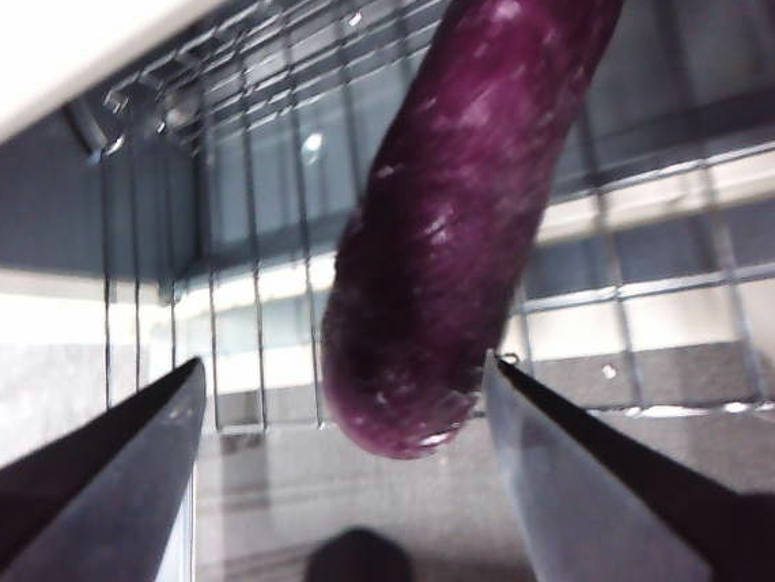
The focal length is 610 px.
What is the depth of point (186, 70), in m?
0.287
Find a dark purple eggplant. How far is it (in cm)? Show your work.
Pixel: (441, 229)
Edges: (382, 143), (545, 203)
Apparent span = √((545 − 382)² + (203 − 143)²) = 174 px
Physical span ≈ 3.7 cm
Depth = focal length × physical span / apparent span = 610 × 3.7 / 174 = 13.0 cm
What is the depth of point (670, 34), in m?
0.188
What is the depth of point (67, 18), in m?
0.111
